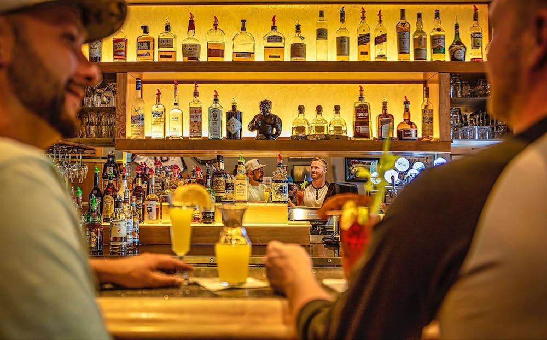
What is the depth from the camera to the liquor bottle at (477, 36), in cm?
303.9
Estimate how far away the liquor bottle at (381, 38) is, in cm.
302.9
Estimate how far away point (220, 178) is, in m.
2.988
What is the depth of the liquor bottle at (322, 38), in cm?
306.1
